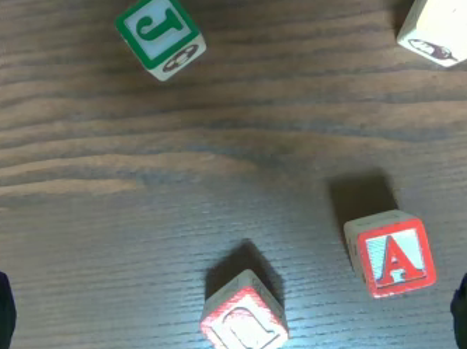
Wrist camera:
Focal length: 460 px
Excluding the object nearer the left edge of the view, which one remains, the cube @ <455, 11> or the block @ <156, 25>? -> The cube
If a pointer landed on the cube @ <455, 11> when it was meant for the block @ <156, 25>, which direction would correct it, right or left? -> Left
